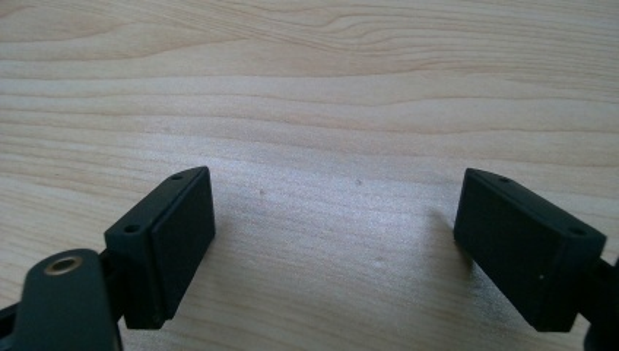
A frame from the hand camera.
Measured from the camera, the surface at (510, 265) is 3 in away.
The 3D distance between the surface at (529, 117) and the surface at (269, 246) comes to 4 in.
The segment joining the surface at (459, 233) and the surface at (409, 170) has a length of 1 in.
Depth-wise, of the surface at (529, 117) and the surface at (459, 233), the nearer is the surface at (459, 233).
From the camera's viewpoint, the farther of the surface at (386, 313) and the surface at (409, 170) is the surface at (409, 170).
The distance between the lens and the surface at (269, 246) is 4 in.
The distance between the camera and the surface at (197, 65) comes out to 5 in.
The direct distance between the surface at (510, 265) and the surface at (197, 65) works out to 5 in.
